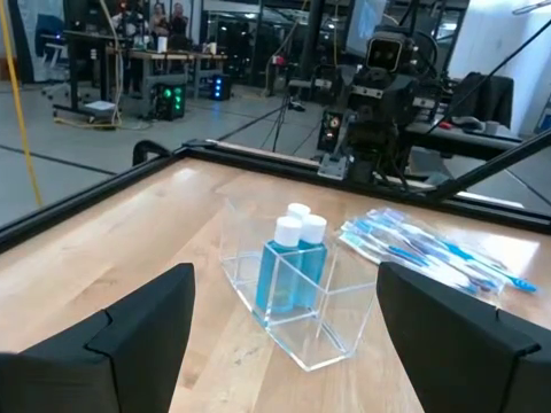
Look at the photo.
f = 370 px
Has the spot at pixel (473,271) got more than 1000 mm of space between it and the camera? no
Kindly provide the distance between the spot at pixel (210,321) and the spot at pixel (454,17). approx. 4853 mm
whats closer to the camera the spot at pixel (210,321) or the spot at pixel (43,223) the spot at pixel (210,321)
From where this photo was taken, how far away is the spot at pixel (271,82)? approx. 4193 mm
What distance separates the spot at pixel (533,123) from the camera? approx. 3788 mm
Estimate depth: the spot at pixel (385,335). approx. 347 mm
